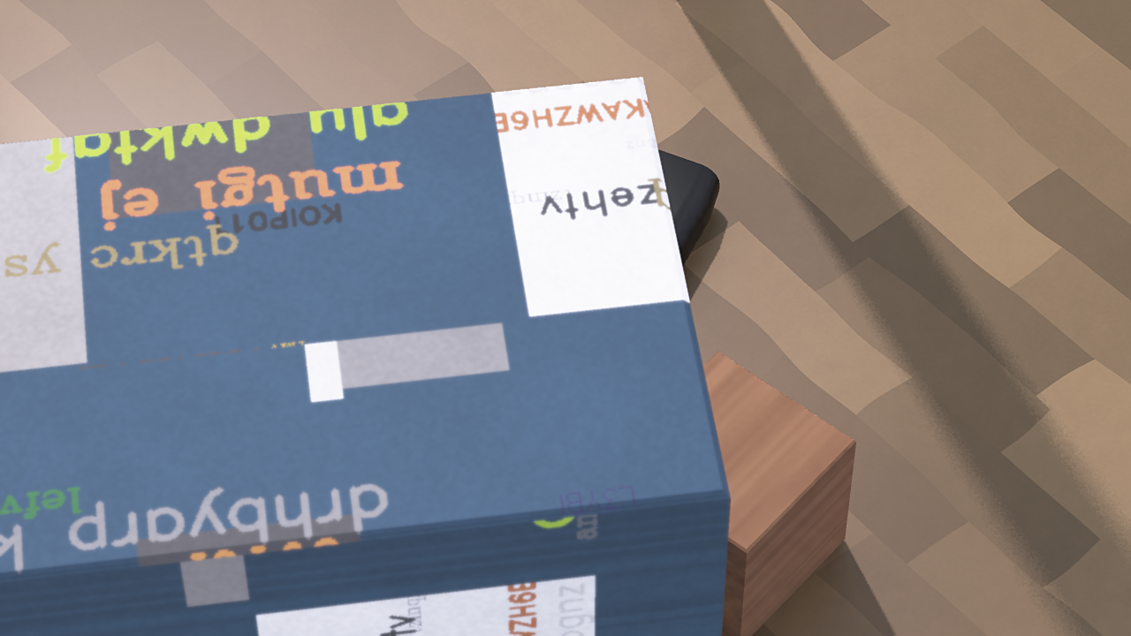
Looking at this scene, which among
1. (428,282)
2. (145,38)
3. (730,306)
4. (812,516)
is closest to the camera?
(428,282)

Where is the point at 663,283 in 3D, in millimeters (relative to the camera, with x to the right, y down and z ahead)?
(11, -4, 376)

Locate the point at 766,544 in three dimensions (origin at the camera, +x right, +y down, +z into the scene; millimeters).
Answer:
(31, 35, 513)

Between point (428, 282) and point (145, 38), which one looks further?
point (145, 38)

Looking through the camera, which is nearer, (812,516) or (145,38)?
(812,516)

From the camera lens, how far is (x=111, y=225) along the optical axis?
38.1 centimetres

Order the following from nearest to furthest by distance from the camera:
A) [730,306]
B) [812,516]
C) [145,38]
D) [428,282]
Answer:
[428,282] → [812,516] → [730,306] → [145,38]

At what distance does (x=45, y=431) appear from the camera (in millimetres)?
363

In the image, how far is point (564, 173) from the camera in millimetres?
386

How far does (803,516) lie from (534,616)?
0.154m

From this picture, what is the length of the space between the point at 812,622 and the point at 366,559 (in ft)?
0.614

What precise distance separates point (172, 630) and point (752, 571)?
168 mm

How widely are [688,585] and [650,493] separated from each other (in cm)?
1.8

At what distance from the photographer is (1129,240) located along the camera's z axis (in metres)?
0.583

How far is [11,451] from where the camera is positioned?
1.185 feet

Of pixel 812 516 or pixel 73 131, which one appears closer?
pixel 812 516

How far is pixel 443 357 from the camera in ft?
1.212

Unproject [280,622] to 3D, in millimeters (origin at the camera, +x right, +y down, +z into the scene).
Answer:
(-32, 34, 365)

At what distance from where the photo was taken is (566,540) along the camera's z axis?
0.360 metres

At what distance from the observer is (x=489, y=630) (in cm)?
37.2

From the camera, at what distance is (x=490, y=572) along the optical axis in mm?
363

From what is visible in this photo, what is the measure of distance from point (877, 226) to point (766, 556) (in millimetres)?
91
